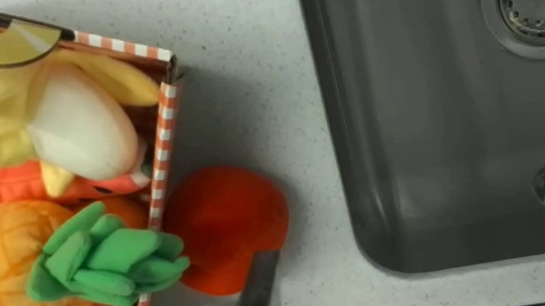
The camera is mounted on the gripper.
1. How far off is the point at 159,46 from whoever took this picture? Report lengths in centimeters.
35.8 cm
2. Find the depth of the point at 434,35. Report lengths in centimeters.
37.8 cm
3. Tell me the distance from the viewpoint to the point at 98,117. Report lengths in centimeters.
28.8 cm
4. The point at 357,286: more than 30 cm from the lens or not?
yep
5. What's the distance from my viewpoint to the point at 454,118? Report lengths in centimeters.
38.1 cm
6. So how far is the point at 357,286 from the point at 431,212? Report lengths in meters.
0.077 m
